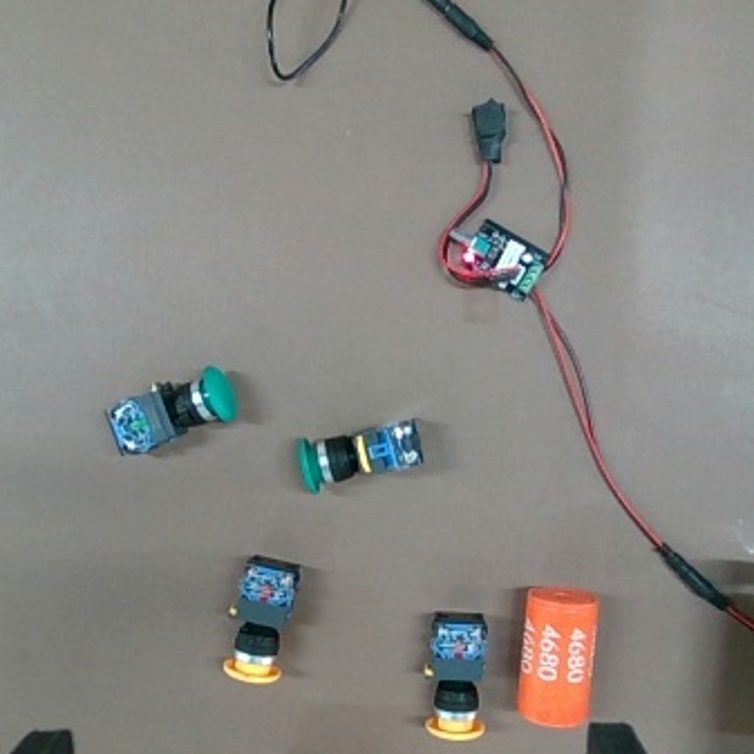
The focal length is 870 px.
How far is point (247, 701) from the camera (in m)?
0.603
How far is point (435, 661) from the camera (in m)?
0.564
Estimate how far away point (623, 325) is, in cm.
56.9
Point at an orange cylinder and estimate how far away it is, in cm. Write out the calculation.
Position in the image: (560, 616)
Edge pixels: (551, 726), (563, 588)
Size in pixels = sqrt((563 - 551)**2 + (726 - 588)**2) = 139 px
Actual size ~ 8.7 cm
Depth = focal length * actual size / size in pixels = 870 * 8.7 / 139 = 54.5 cm
